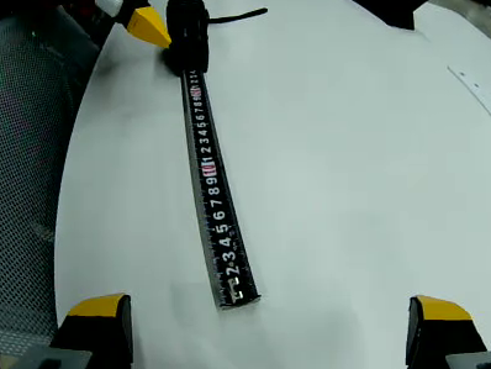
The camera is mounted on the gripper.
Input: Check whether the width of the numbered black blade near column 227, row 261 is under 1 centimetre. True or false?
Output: False.
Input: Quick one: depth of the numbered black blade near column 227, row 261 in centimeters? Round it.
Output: 16 centimetres.
